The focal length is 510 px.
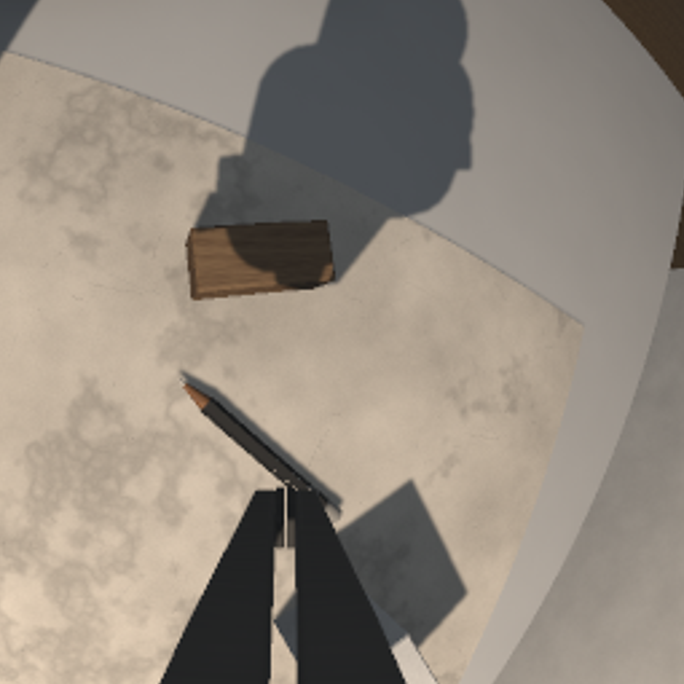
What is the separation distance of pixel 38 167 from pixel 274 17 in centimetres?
16.3

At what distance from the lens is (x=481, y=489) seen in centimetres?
29.3

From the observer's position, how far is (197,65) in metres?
0.240

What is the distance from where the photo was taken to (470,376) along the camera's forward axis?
292mm

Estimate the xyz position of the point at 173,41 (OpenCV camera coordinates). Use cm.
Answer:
(-8.8, -16.9, 23.5)

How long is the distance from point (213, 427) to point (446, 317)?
0.144 m

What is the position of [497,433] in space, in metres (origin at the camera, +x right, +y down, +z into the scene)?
(0.097, 0.055, 0.299)

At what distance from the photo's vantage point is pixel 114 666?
8.12 inches

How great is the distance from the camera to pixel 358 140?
0.897 feet

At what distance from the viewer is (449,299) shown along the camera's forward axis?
0.289 metres

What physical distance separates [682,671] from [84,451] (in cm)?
58.6

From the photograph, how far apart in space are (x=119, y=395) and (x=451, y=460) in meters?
0.187

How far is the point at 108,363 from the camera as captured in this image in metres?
0.217

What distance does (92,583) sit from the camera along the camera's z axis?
20.7cm

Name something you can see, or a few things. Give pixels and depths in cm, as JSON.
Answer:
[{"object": "block", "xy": [258, 258], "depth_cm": 21.5}, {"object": "pencil", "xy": [256, 446], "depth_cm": 23.4}]
